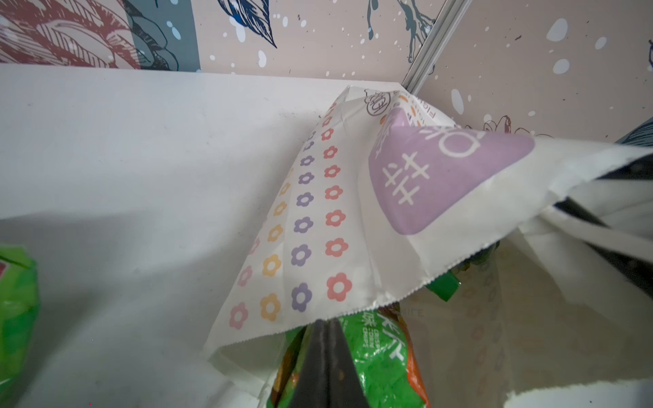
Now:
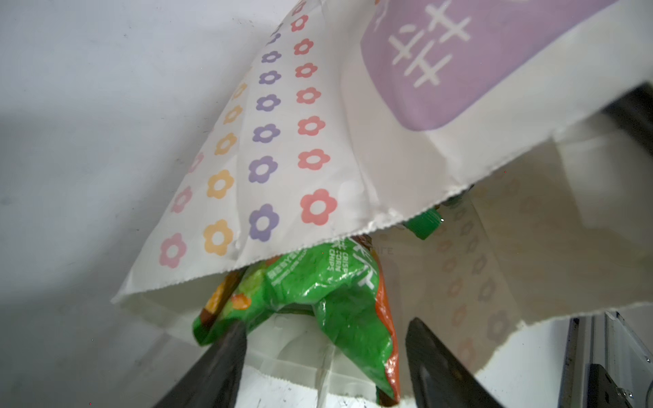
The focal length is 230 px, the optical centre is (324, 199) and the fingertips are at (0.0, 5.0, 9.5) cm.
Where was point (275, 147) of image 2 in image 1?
[309, 236]
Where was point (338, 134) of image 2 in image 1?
[354, 225]
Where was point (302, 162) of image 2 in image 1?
[328, 250]
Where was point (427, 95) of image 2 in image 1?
[406, 210]
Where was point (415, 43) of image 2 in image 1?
[397, 175]
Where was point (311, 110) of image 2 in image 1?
[335, 205]
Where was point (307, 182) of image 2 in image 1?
[331, 266]
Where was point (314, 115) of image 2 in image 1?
[338, 209]
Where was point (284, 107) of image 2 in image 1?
[316, 203]
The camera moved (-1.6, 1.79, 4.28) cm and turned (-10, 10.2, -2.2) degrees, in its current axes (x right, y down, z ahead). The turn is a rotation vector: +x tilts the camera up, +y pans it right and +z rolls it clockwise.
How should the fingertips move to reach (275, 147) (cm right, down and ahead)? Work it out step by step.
In image 1: (309, 236)
Lens distortion: small, but non-square pixels can throw off triangulation
Estimated depth ~ 10.3 cm
Right of the camera = (x - centre x) * depth / focal length = (275 - 324) * 10.3 / 230 = -2.2 cm
Down from the camera = (y - centre y) * depth / focal length = (147 - 199) * 10.3 / 230 = -2.3 cm
From the fingertips = (right, down, depth) - fingertips = (-2.2, -2.3, 10.3) - (0.0, 5.0, 9.5) = (-2.2, -7.3, 0.8) cm
Would the fingertips close on that exact spot? no
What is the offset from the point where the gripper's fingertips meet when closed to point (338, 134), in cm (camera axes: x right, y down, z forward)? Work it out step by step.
In image 1: (354, 225)
Lens distortion: small, but non-square pixels can throw off triangulation
Estimated depth ~ 10.3 cm
Right of the camera ~ 0.6 cm
Down from the camera ~ -2.7 cm
From the fingertips = (right, down, depth) - fingertips = (0.6, -2.7, 10.3) - (0.0, 5.0, 9.5) = (0.6, -7.7, 0.8) cm
Would the fingertips close on that exact spot? no
